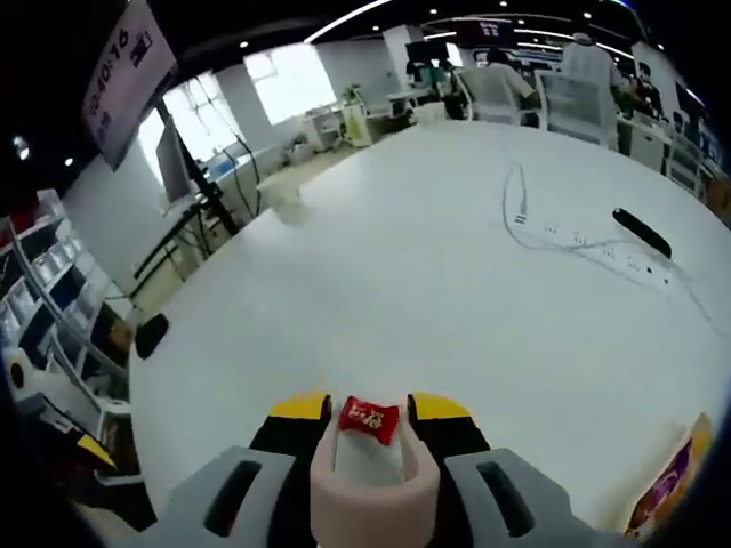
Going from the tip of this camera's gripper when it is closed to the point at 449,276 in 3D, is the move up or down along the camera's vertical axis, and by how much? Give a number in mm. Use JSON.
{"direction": "up", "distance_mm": 61}

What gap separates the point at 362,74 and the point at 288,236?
5.90 m

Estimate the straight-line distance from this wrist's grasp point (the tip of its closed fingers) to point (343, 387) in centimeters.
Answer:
6.9

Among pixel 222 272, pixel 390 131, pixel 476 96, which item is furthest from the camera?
pixel 390 131

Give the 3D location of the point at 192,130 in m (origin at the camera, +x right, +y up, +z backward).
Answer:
(-3.001, 2.581, -2.648)

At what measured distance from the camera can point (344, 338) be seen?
214 millimetres

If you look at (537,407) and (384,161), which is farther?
(384,161)

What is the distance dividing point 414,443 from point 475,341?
0.427 feet

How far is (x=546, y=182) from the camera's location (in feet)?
0.98

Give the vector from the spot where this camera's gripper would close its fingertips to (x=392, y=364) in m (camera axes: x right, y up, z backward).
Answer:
(0.007, -0.010, -0.057)

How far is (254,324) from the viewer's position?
0.26m

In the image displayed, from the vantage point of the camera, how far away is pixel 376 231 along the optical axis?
1.036ft

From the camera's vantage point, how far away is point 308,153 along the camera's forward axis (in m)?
3.97

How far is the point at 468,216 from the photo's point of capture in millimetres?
286

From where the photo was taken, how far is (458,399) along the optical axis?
0.15 meters

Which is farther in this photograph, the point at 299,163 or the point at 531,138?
the point at 299,163

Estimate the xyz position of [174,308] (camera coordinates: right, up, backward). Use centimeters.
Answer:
(-38.0, -5.1, -35.6)

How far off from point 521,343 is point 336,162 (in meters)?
3.64

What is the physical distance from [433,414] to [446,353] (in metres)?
0.10

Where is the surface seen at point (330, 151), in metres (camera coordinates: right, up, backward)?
(-0.719, 2.429, -3.958)

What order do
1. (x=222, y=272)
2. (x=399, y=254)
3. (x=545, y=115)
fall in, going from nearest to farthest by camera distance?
1. (x=399, y=254)
2. (x=222, y=272)
3. (x=545, y=115)

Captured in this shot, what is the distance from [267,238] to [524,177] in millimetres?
465

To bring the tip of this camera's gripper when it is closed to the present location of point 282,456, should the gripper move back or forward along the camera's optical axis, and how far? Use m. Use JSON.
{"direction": "back", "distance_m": 0.075}

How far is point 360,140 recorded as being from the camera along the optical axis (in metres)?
3.38

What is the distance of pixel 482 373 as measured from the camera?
15.6 centimetres

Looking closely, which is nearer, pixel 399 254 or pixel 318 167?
pixel 399 254

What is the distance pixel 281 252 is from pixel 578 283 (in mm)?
386
